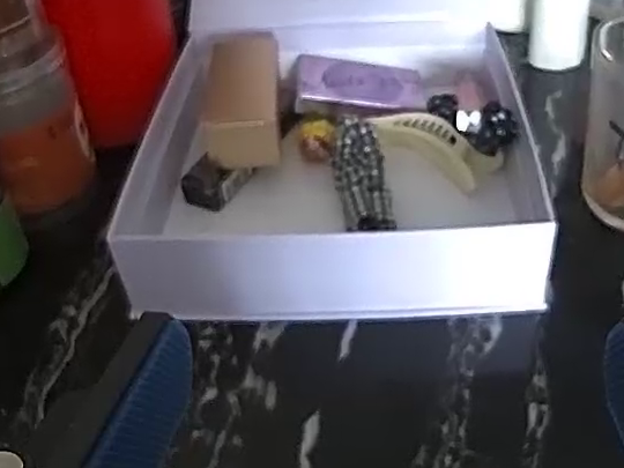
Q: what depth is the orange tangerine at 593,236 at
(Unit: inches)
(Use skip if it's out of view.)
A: skip
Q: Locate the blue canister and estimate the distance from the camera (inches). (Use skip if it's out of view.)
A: skip
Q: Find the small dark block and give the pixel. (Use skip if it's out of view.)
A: 213,184
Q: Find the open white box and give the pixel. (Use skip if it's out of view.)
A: 334,262
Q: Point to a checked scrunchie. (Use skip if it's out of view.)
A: 363,176
